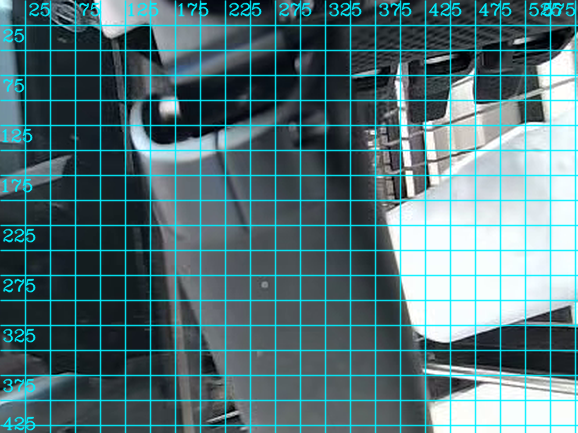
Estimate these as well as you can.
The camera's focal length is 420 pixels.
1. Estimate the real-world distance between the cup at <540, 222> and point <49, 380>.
About 21.3 centimetres.
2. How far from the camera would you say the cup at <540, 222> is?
About 14.9 centimetres.
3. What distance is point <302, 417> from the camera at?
About 6.3 centimetres.
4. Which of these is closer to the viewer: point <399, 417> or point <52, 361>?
Point <399, 417>.
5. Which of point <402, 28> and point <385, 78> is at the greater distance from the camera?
Point <385, 78>.
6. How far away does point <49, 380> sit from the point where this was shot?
About 18.1 centimetres.
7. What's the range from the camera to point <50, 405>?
About 18.0 centimetres.
